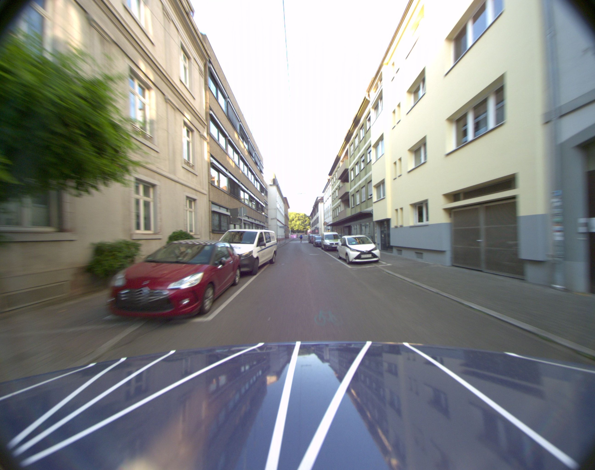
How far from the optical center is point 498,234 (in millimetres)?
6457

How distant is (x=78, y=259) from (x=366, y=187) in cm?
1829

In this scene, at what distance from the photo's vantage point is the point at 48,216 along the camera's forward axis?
15.8 feet

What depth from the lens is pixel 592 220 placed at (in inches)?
173

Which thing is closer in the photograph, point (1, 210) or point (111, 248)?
point (1, 210)

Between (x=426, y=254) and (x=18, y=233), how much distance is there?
1311 centimetres

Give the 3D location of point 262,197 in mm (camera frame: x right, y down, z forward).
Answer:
(-5431, -5990, 31215)

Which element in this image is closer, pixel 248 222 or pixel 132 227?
pixel 132 227

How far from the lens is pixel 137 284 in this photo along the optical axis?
3705 mm

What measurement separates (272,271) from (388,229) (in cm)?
895

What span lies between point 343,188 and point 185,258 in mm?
23388

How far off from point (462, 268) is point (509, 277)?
5.53 feet

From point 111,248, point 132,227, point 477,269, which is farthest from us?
point 477,269

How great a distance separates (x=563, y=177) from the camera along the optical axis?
15.3 feet

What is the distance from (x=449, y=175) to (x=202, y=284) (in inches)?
364

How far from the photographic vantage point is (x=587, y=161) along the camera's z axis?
4.44 metres

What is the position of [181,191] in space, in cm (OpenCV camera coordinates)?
(-550, -215, 980)

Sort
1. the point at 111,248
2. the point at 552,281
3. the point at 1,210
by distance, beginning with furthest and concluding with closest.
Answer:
the point at 111,248
the point at 552,281
the point at 1,210

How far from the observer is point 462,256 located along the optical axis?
7.91 m

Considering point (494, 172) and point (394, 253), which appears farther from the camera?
point (394, 253)

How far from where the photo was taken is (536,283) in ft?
17.3

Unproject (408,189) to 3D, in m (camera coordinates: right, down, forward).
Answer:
(5.83, -2.53, 11.05)

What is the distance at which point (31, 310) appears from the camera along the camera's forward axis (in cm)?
426
